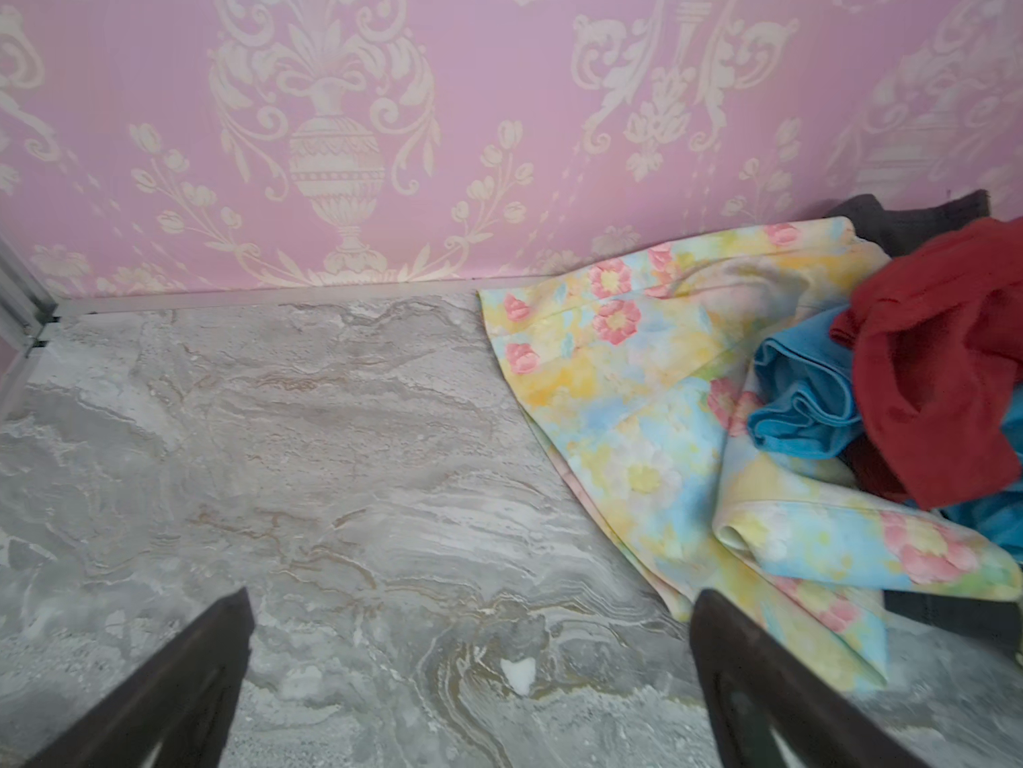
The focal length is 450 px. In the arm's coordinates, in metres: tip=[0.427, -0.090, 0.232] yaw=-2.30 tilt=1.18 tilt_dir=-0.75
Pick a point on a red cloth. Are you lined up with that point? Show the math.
Red cloth: pixel (988, 312)
Where the gripper would land if it went straight down: (442, 717)
Error right in the picture ≈ 0.307 m
Error up in the picture ≈ 0.165 m
Picture right, in the arm's axes = (cos(yaw), sin(yaw)) = (cos(-2.30), sin(-2.30)) = (-0.666, -0.746)
Picture up, in the arm's axes = (-sin(yaw), cos(yaw)) = (0.746, -0.666)
Move = error right × picture right + error up × picture up = 0.307 × (-0.666, -0.746) + 0.165 × (0.746, -0.666) = (-0.081, -0.339) m
Target = tip + move = (0.427, -0.090) + (-0.081, -0.339) = (0.346, -0.429) m
Distance to move = √((-0.081)² + (-0.339)²) = 0.349 m
Lined up (within 0.02 m)? 0.349 ≥ 0.02, so no
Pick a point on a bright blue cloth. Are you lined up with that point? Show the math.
Bright blue cloth: pixel (808, 424)
Where the gripper would land if it went straight down: (442, 717)
Error right in the picture ≈ 0.237 m
Error up in the picture ≈ 0.140 m
Picture right, in the arm's axes = (cos(yaw), sin(yaw)) = (cos(-2.30), sin(-2.30)) = (-0.666, -0.746)
Picture up, in the arm's axes = (-sin(yaw), cos(yaw)) = (0.746, -0.666)
Move = error right × picture right + error up × picture up = 0.237 × (-0.666, -0.746) + 0.140 × (0.746, -0.666) = (-0.053, -0.270) m
Target = tip + move = (0.427, -0.090) + (-0.053, -0.270) = (0.374, -0.360) m
Distance to move = √((-0.053)² + (-0.270)²) = 0.275 m
Lined up (within 0.02 m)? 0.275 ≥ 0.02, so no
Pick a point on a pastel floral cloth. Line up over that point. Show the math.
Pastel floral cloth: pixel (625, 343)
Where the gripper would land if it went straight down: (442, 717)
Error right in the picture ≈ 0.153 m
Error up in the picture ≈ 0.246 m
Picture right, in the arm's axes = (cos(yaw), sin(yaw)) = (cos(-2.30), sin(-2.30)) = (-0.666, -0.746)
Picture up, in the arm's axes = (-sin(yaw), cos(yaw)) = (0.746, -0.666)
Move = error right × picture right + error up × picture up = 0.153 × (-0.666, -0.746) + 0.246 × (0.746, -0.666) = (0.082, -0.278) m
Target = tip + move = (0.427, -0.090) + (0.082, -0.278) = (0.509, -0.368) m
Distance to move = √(0.082² + (-0.278)²) = 0.290 m
Lined up to begin with (within 0.02 m)? 0.290 ≥ 0.02, so no
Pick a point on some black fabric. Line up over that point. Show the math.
Black fabric: pixel (988, 621)
Where the gripper would land if it went straight down: (442, 717)
Error right in the picture ≈ 0.323 m
Error up in the picture ≈ 0.039 m
Picture right, in the arm's axes = (cos(yaw), sin(yaw)) = (cos(-2.30), sin(-2.30)) = (-0.666, -0.746)
Picture up, in the arm's axes = (-sin(yaw), cos(yaw)) = (0.746, -0.666)
Move = error right × picture right + error up × picture up = 0.323 × (-0.666, -0.746) + 0.039 × (0.746, -0.666) = (-0.186, -0.267) m
Target = tip + move = (0.427, -0.090) + (-0.186, -0.267) = (0.241, -0.357) m
Distance to move = √((-0.186)² + (-0.267)²) = 0.325 m
Lined up to begin with (within 0.02 m)? 0.325 ≥ 0.02, so no
